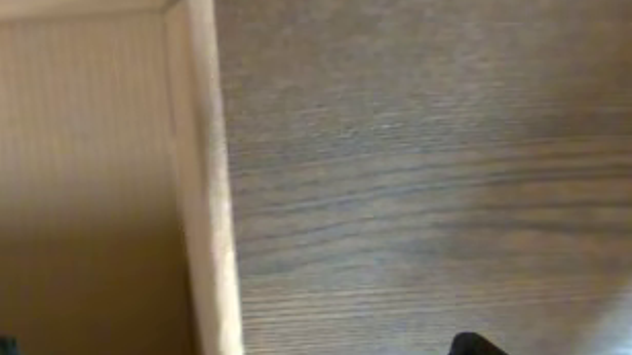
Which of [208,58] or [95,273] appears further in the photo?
[95,273]

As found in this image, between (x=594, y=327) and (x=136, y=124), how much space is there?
0.20 metres

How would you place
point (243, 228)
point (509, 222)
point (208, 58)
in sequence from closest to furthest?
point (208, 58), point (243, 228), point (509, 222)

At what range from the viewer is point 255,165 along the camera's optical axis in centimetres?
23.3

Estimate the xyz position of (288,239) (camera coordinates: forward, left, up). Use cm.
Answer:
(24.2, 1.1, -2.2)

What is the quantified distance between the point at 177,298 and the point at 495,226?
0.12 metres

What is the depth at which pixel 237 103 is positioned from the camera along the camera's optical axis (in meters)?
0.23

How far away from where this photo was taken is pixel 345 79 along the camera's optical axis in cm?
23.5

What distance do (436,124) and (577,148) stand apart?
0.06 meters

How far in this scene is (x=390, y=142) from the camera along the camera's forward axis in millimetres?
244

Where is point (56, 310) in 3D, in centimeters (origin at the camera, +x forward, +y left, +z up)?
(22.5, 9.0, -4.6)

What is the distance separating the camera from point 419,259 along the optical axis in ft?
0.84

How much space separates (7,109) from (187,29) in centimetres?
11.4

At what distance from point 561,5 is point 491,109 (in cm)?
4.6

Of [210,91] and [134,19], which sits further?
[134,19]

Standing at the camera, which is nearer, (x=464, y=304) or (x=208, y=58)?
(x=208, y=58)

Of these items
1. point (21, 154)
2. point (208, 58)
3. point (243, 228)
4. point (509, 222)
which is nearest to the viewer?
point (208, 58)

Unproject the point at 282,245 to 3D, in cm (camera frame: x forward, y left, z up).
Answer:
(24.1, 1.3, -2.4)

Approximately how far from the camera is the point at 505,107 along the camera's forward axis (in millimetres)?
253

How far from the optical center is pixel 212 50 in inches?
4.89

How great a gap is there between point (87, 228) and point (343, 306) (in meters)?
0.10

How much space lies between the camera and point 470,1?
24.1 cm

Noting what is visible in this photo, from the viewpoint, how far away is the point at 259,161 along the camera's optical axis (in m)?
0.23
